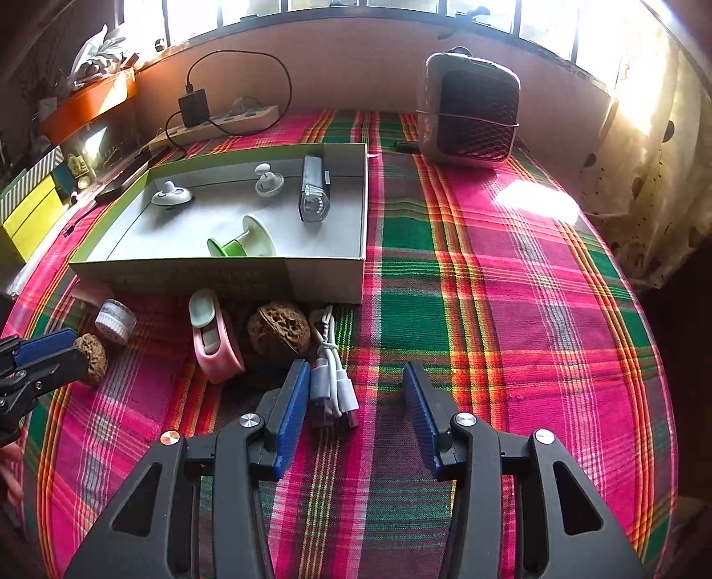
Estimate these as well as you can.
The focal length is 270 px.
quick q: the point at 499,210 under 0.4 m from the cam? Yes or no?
yes
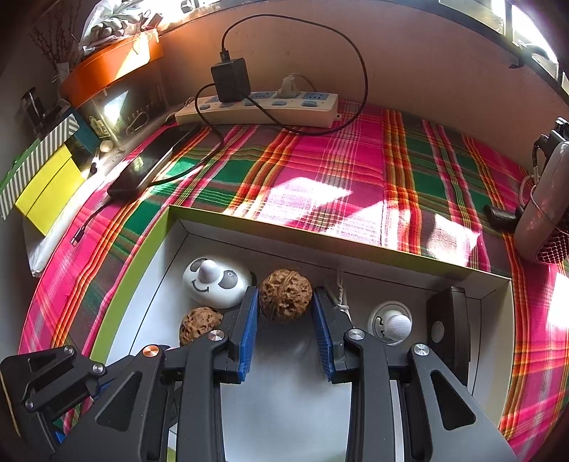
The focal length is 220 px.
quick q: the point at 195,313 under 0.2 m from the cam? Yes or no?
yes
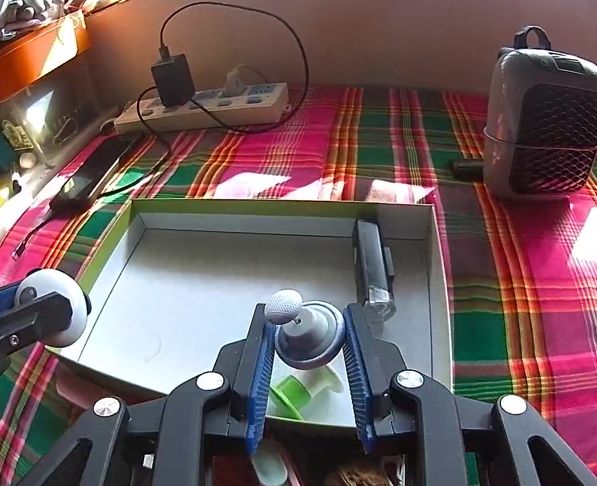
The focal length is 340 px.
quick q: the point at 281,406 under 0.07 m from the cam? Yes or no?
no
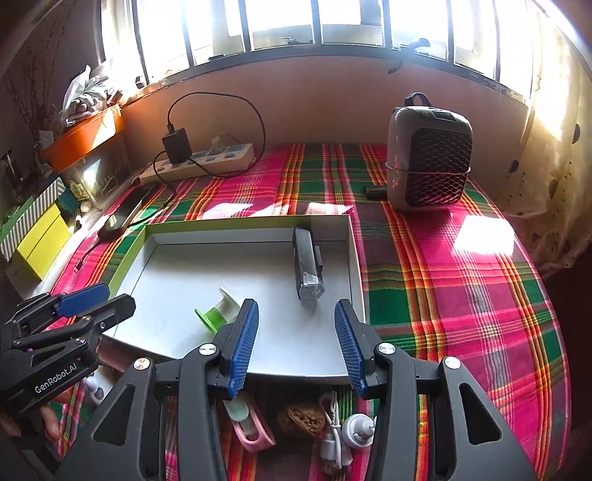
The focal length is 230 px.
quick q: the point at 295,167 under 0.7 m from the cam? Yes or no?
yes
